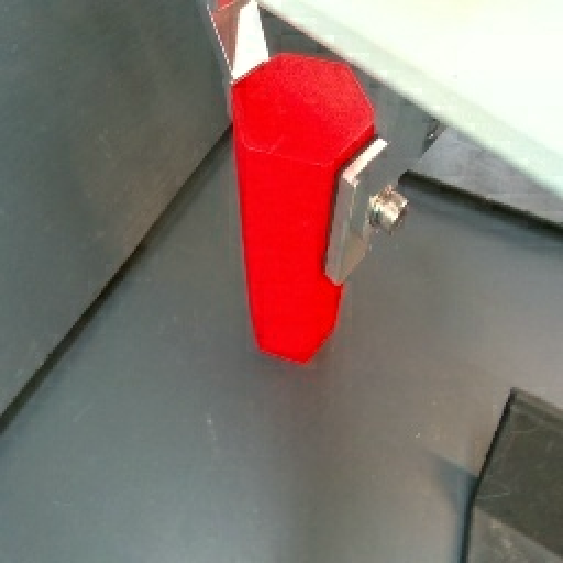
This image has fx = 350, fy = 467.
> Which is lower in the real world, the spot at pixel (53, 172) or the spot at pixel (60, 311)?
The spot at pixel (60, 311) is lower.
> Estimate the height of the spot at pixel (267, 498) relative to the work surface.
It's 0.0 centimetres up.
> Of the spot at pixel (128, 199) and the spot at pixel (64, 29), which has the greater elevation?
The spot at pixel (64, 29) is higher.
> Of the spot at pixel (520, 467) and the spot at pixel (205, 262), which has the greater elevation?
The spot at pixel (520, 467) is higher.
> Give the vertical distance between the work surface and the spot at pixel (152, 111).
Its height is 3.9 centimetres.
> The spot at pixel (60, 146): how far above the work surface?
Its height is 5.3 centimetres.
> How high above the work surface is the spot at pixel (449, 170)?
Its height is 1.7 centimetres.
